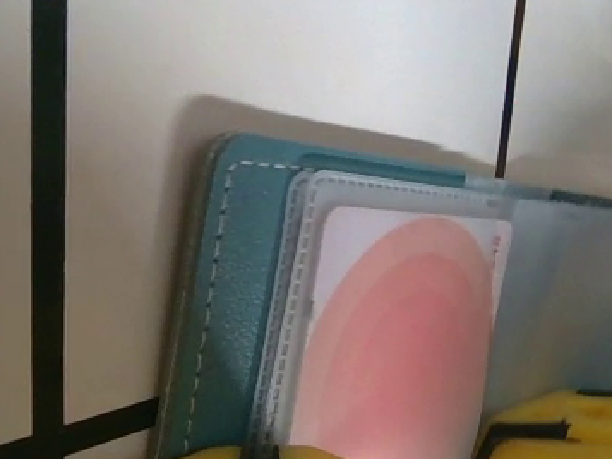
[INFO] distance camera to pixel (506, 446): 12.7 cm
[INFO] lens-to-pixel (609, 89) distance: 17.8 cm
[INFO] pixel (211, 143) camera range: 8.5 cm
